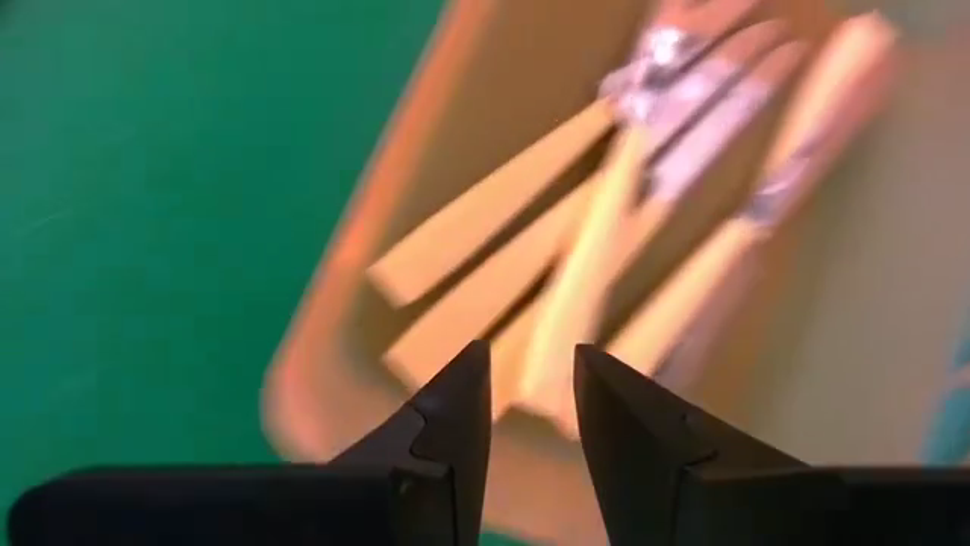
Prompt: Tell me the distance from the viewpoint to the cream handle near x=452, y=234. I need it in m. Roughly is fine.
Response: 0.18

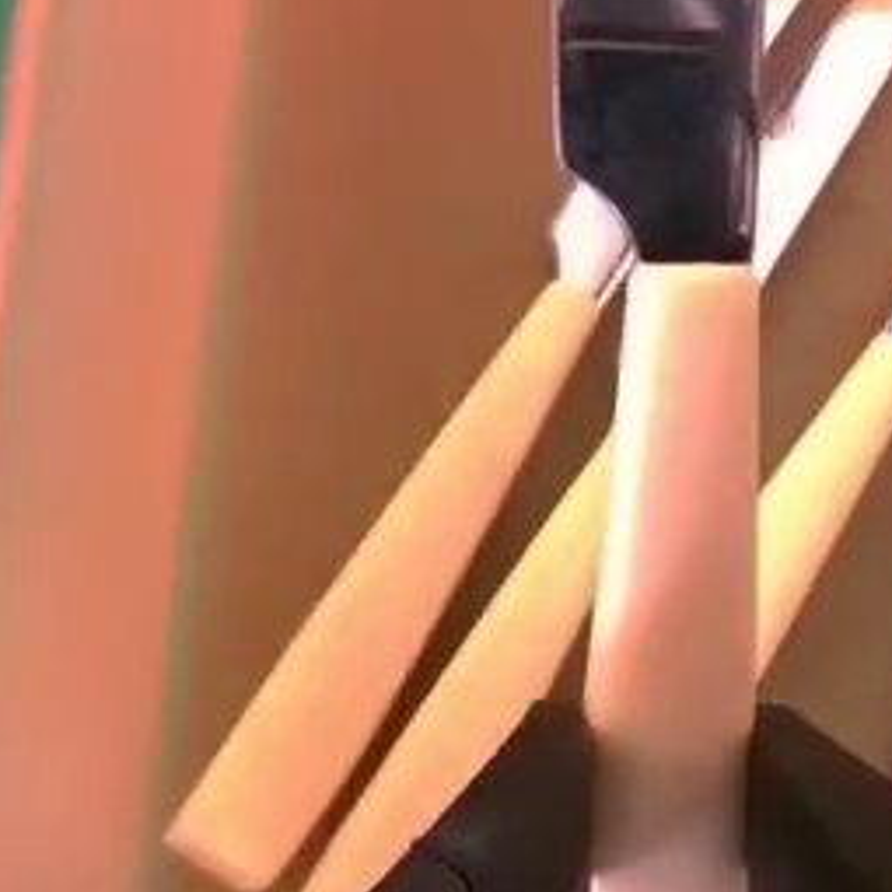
Prompt: Tell me the distance from the viewpoint to the cream handle near x=278, y=774. I need it in m. Roughly is fine.
Response: 0.18

